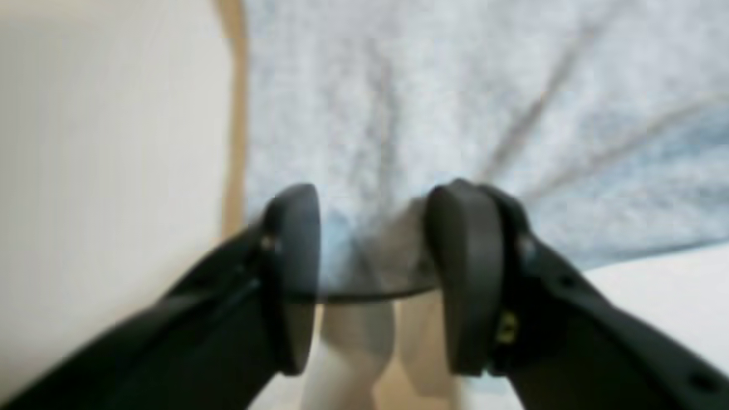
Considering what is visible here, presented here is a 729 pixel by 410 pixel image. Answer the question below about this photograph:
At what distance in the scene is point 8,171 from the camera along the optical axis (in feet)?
0.63

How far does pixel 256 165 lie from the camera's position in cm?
15.1

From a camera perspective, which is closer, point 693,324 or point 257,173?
point 693,324

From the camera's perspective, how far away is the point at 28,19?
8.71 inches

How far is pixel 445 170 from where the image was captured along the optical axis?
0.13 meters

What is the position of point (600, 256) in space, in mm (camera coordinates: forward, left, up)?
(113, -61, -13)

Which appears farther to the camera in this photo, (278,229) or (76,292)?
(76,292)

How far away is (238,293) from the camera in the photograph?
0.264ft

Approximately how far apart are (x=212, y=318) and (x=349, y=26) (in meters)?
0.12

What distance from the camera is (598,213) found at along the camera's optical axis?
0.385 ft

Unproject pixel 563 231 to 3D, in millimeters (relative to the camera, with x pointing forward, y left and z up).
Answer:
(117, -53, -7)

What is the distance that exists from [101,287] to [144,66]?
8.7 centimetres

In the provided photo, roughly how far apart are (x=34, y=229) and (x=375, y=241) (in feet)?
0.45

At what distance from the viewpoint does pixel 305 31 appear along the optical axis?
0.534 feet

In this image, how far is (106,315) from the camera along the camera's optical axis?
0.504 ft

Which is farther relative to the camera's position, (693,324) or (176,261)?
(176,261)

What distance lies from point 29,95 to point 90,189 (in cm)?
6.6

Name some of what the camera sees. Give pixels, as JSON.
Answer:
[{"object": "T-shirt", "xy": [515, 56]}]
